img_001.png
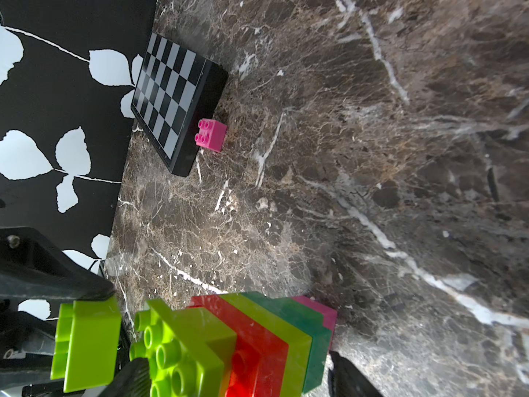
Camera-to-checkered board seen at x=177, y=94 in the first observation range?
Depth: 354 mm.
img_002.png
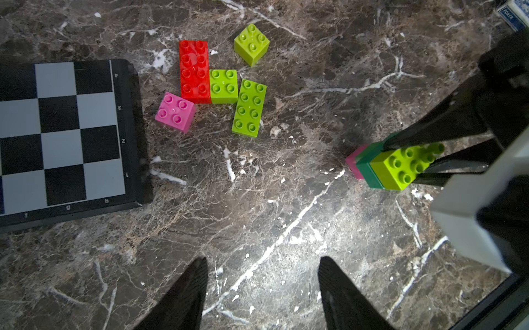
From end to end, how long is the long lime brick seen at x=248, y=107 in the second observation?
About 64 mm.
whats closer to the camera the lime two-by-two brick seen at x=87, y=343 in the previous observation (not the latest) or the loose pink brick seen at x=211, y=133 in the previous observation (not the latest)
It looks like the lime two-by-two brick is nearer.
